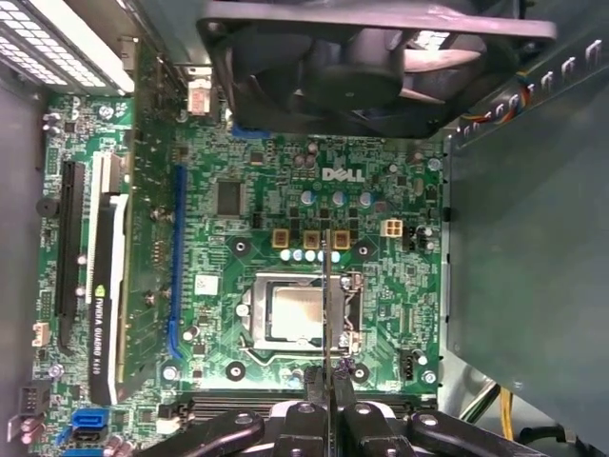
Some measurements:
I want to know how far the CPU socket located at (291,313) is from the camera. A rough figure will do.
Roughly 22 cm from the viewpoint.

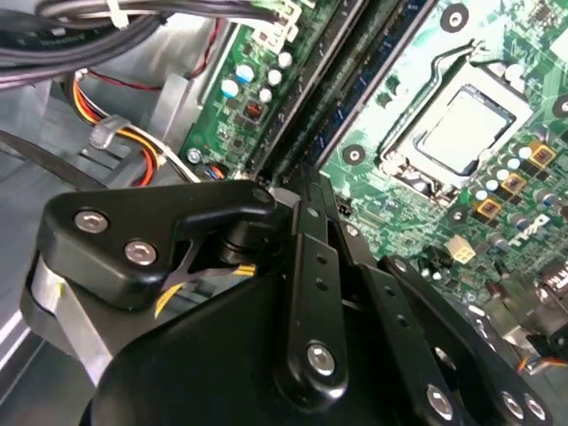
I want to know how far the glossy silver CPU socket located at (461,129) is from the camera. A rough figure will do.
Roughly 17 cm from the viewpoint.

